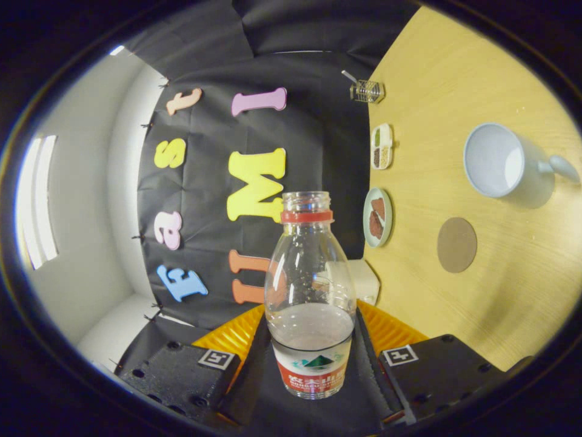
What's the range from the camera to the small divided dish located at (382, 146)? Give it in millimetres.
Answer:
From where the picture was taken, the small divided dish located at (382, 146) is about 528 mm away.
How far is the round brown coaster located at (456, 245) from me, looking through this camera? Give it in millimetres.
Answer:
The round brown coaster located at (456, 245) has a depth from the camera of 216 mm.
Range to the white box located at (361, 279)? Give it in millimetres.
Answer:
The range from the camera to the white box located at (361, 279) is 530 mm.
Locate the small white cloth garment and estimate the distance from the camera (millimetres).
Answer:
The camera can't see the small white cloth garment from here.
